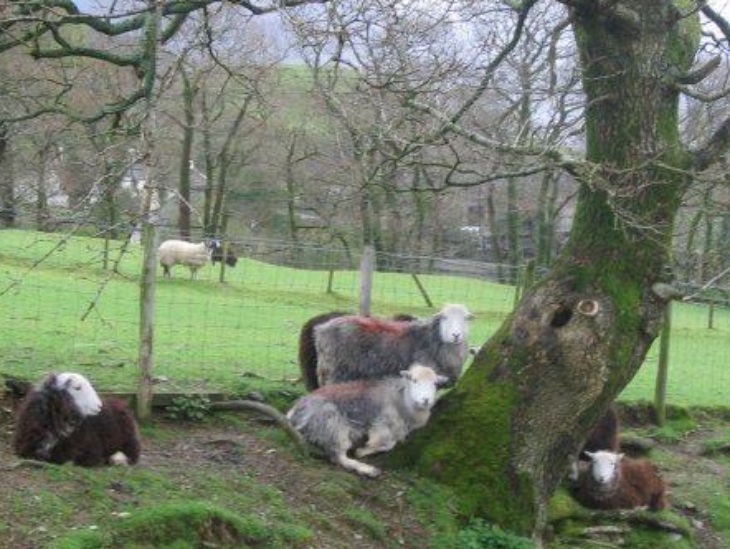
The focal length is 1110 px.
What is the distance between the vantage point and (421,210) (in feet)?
135

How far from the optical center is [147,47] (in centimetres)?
897

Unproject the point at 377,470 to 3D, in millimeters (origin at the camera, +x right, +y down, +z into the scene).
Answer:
(119, 1884, 10706)

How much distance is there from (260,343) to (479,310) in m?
9.05

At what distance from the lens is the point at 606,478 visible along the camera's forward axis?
38.6ft

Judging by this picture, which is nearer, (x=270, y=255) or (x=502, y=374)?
(x=502, y=374)

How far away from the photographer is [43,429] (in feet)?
30.6

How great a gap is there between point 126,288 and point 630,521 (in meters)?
13.9

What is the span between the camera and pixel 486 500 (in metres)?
10.4

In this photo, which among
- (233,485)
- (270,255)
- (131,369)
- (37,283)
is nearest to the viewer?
(233,485)

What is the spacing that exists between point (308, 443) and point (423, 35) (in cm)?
407

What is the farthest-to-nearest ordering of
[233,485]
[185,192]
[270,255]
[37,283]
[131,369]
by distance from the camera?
[185,192] > [37,283] > [270,255] > [131,369] > [233,485]

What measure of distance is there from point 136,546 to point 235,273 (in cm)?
1782

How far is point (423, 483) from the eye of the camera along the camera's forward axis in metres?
10.6

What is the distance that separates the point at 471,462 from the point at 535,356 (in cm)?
118

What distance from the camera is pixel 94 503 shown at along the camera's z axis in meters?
8.55

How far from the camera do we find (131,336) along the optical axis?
16496 mm

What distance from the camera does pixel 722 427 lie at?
1599 centimetres

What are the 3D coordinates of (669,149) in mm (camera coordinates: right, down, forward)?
(2828, -1157, 10399)

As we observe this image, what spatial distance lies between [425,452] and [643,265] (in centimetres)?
276

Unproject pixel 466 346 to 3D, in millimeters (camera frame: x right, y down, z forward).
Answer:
(1162, 823, 12758)

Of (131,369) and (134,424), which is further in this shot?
(131,369)
